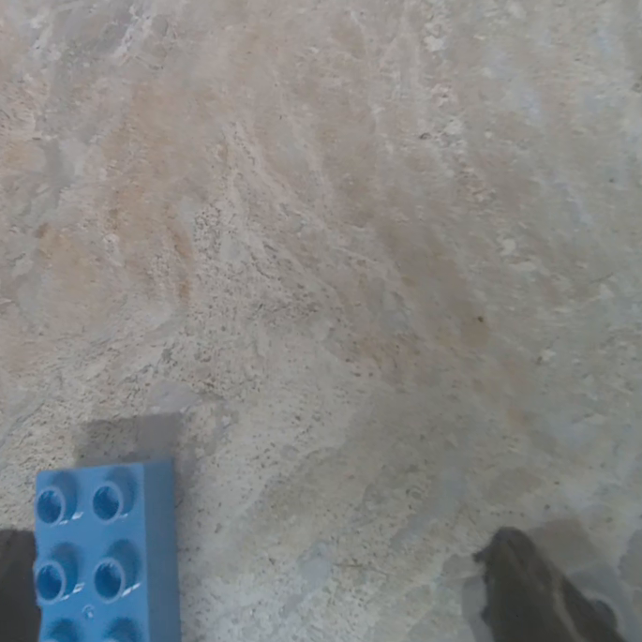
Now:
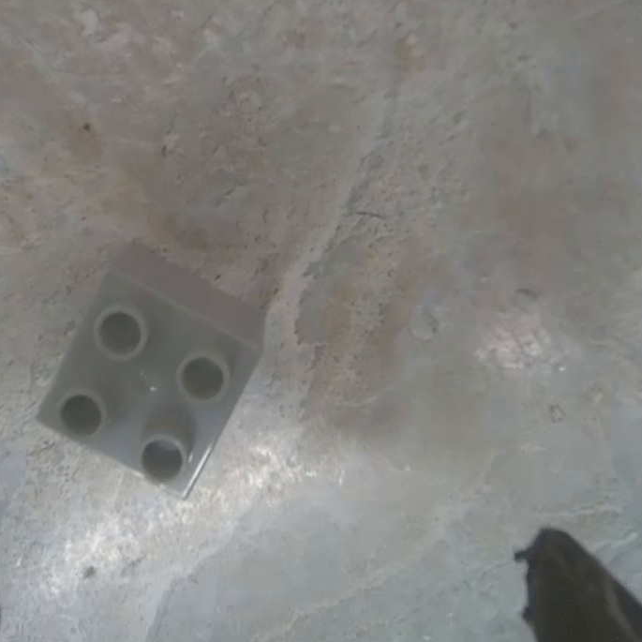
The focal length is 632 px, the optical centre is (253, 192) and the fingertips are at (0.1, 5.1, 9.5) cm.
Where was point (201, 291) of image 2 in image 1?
[539, 491]
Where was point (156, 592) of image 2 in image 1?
out of view
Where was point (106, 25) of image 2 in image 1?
[520, 253]
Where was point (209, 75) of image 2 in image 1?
[595, 317]
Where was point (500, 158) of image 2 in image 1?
out of view
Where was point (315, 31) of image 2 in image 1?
out of view
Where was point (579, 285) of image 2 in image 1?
out of view
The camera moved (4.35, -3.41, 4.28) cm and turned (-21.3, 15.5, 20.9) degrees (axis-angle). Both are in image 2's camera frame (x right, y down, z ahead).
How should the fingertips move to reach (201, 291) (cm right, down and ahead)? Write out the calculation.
Match in image 1: (539, 491)
Lens distortion: small
With the camera's turn undone = (539, 491) rotated by (21.3, -15.5, -20.9) degrees = (375, 154)
Parallax in x = 375 - 201 = 174 px
Pixels from centre = 375 - 253 = 122 px
Depth = (focal length × move right - pixels from centre × move ahead) / parallax = (632 × 4.35 - 122 × 4.28) / 174 = (2749.2 - 522.16) / 174 = 2227.04 / 174 = 12.8 cm
Right of the camera = (x - centre x) × depth / focal length = (201 - 253) × 12.8 / 632 = -1.1 cm
Down from the camera = (y - centre y) × depth / focal length = (291 - 192) × 12.8 / 632 = 2.0 cm
Offset = (right, down, depth) - fingertips = (-1.1, 2.0, 12.8) - (0.1, 5.1, 9.5) = (-1.2, -3.1, 3.3) cm
Between the fingers? no
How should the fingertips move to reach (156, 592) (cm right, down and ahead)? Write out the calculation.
Match in image 1: out of view, so can't triangulate
Depth by eye ≈ 14.2 cm
Right of the camera ≈ -2.2 cm
Down from the camera ≈ 8.4 cm
Offset = (right, down, depth) - fingertips = (-2.2, 8.4, 14.2) - (0.1, 5.1, 9.5) = (-2.3, 3.3, 4.7) cm
Between the fingers? no
